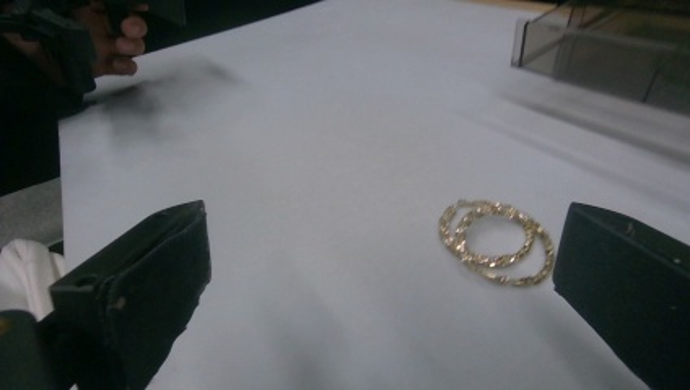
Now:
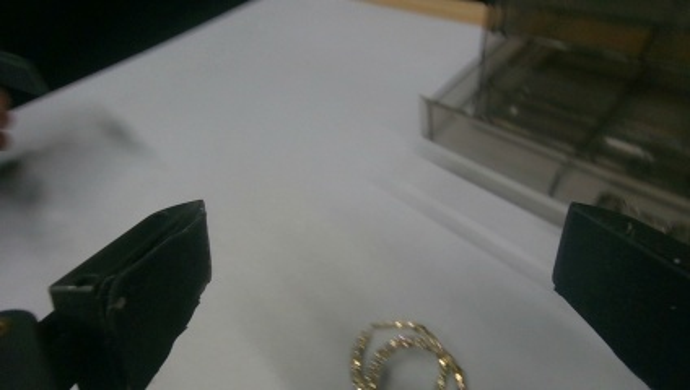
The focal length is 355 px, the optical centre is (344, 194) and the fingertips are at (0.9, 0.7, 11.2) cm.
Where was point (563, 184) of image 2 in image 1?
[658, 85]
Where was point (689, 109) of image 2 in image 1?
out of view
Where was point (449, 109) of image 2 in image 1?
[545, 26]
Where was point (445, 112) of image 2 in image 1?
[539, 30]
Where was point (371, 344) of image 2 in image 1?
[457, 216]
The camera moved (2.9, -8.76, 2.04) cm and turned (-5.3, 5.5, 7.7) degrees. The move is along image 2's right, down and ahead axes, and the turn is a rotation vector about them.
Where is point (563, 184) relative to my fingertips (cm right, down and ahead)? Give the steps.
In image 1: (658, 85)
Lens distortion: small
Corrected for the turn = (658, 85) rotated by (5.3, -5.5, -7.7) degrees = (594, 20)
Disparity in y = 20 - 184 = -164 px
Pixels from centre = 20 - 194 = -174 px
Depth = (focal length × move down - pixels from centre × move ahead) / disparity = (355 × (-8.76) - (-174) × 2.04) / (-164) = (-3109.8 - (-354.96)) / (-164) = -2754.84 / (-164) = 16.8 cm
Right of the camera = (x - centre x) × depth / focal length = (563 - 344) × 16.8 / 355 = 10.4 cm
Down from the camera = (y - centre y) × depth / focal length = (184 - 194) × 16.8 / 355 = -0.5 cm
Offset = (right, down, depth) - fingertips = (10.4, -0.5, 16.8) - (0.9, 0.7, 11.2) = (9.5, -1.2, 5.6) cm
Between the fingers? no
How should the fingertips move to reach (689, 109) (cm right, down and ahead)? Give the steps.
In image 1: out of view, so can't triangulate
Estimated depth ≈ 16.9 cm
Right of the camera = (x - centre x) × depth / focal length = (689 - 344) × 16.9 / 355 = 16.4 cm
Down from the camera = (y - centre y) × depth / focal length = (109 - 194) × 16.9 / 355 = -4.0 cm
Offset = (right, down, depth) - fingertips = (16.4, -4.0, 16.9) - (0.9, 0.7, 11.2) = (15.5, -4.7, 5.7) cm
Between the fingers? no
